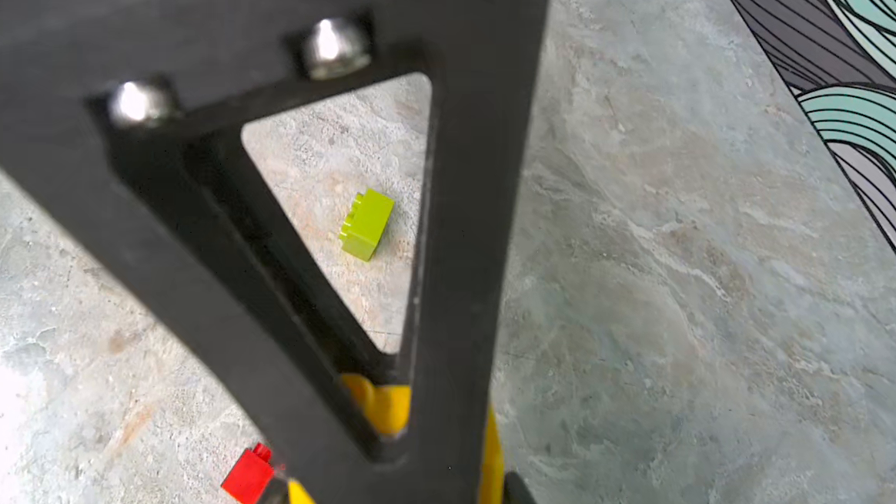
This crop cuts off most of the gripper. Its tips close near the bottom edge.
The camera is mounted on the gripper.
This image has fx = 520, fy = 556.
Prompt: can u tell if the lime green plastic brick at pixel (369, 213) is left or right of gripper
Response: left

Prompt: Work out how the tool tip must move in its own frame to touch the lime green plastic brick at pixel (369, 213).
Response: 1.3 cm left / 6.2 cm down / 22.9 cm forward

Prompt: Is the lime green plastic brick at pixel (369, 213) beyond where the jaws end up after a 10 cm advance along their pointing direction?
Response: yes

